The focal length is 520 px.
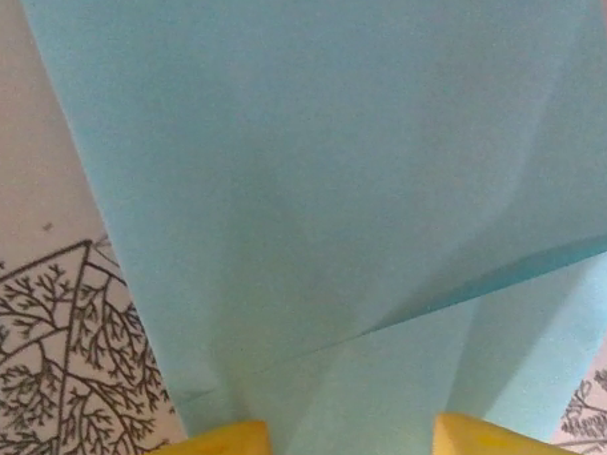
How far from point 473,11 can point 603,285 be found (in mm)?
61

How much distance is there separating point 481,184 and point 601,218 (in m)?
0.028

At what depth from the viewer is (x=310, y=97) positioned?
0.091 meters

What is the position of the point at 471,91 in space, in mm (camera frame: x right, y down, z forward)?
(31, -25, 96)

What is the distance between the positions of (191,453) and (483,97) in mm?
80

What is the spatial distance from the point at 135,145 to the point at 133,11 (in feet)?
0.070

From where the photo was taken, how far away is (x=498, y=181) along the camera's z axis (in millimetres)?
97

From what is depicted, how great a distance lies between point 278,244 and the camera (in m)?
0.092

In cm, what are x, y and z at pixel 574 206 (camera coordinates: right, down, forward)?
(5.4, -0.4, 10.0)

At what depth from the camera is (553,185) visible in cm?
9.9

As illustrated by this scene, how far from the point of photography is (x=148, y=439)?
9.0cm

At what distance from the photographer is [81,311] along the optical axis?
88mm

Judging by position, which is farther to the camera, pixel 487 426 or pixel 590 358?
pixel 590 358

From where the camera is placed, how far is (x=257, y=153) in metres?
0.091

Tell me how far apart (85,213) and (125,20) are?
3.2cm

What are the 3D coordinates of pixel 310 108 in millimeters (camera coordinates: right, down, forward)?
(1, -21, 92)

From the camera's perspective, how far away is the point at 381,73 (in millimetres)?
93

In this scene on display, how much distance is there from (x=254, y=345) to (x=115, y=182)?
0.119 ft

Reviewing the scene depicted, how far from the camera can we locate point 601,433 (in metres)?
0.105
